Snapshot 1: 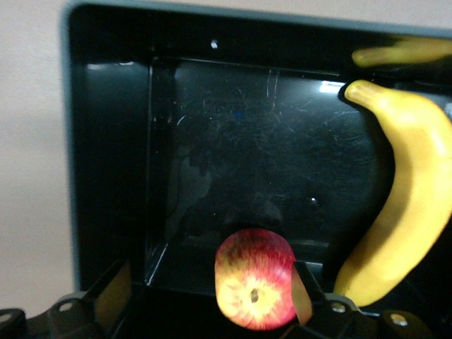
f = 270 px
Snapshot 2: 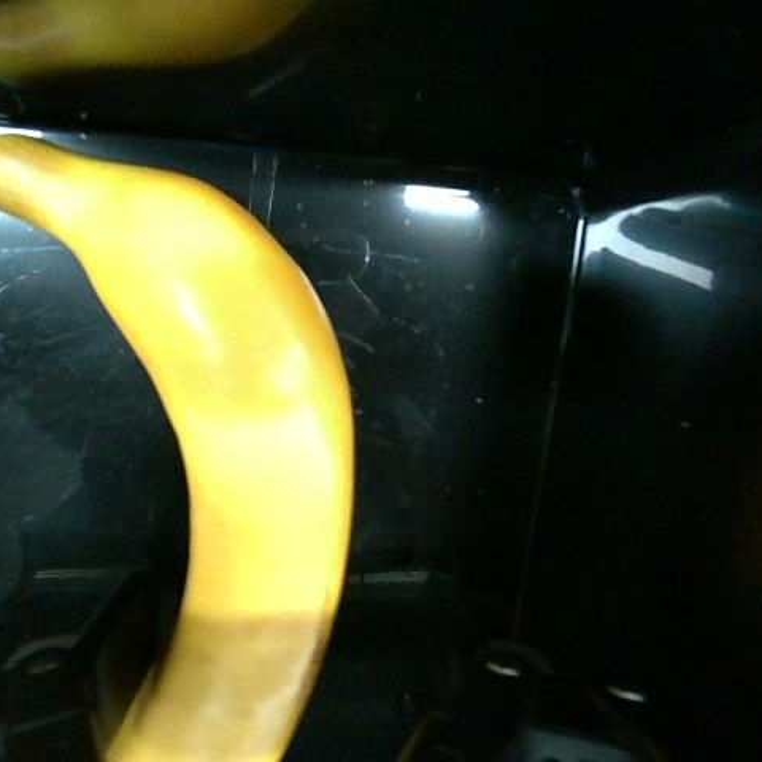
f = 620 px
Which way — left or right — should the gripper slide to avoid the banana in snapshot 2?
right
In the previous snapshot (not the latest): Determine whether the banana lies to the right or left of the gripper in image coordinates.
right
